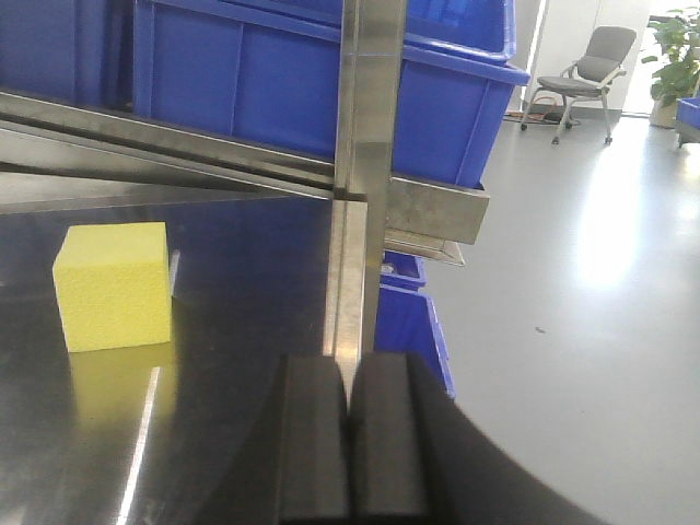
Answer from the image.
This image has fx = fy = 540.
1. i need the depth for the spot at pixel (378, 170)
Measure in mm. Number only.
600
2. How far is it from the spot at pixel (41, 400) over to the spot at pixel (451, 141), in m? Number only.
0.507
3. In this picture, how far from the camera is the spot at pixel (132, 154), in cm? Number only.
61.8
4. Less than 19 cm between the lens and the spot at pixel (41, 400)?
No
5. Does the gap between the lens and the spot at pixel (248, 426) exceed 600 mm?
No
